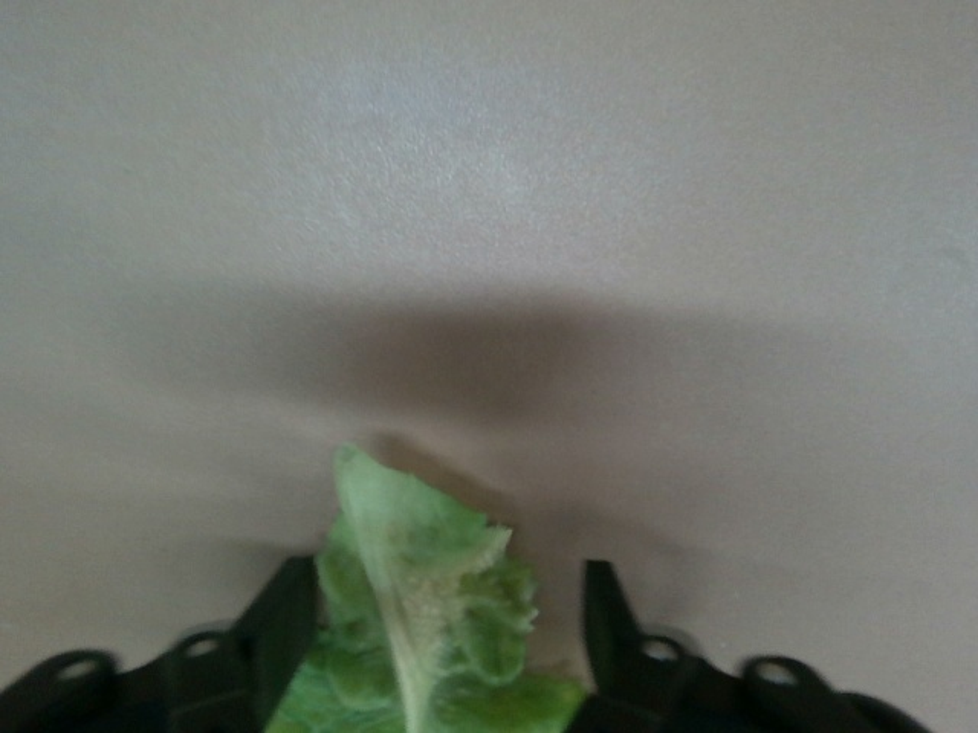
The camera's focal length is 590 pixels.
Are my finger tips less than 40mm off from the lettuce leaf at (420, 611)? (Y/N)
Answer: Y
